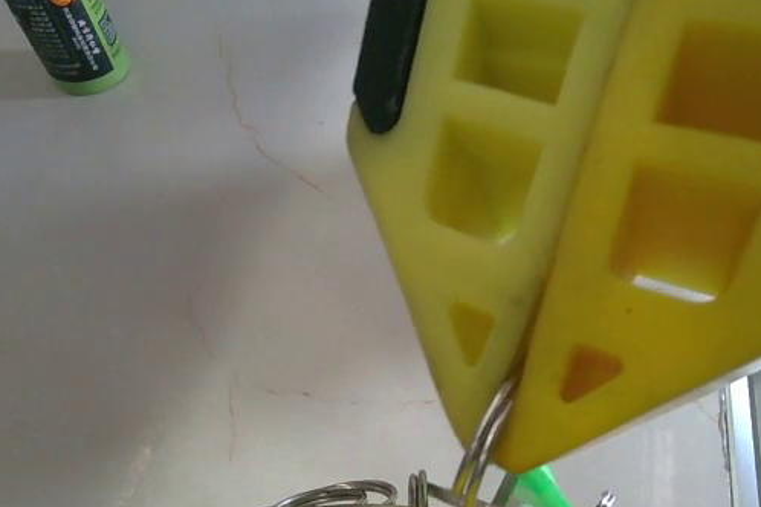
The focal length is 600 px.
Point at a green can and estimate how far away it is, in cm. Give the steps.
Location: (61, 14)
Opposite edges: (29, 42), (102, 0)
Apparent size = √((102 - 29)² + (42 - 0)²) = 84 px
Physical size ≈ 5.0 cm
Depth = focal length × physical size / apparent size = 600 × 5.0 / 84 = 35.7 cm
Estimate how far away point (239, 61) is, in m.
0.403
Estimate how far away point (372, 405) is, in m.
0.277
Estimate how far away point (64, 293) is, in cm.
30.8
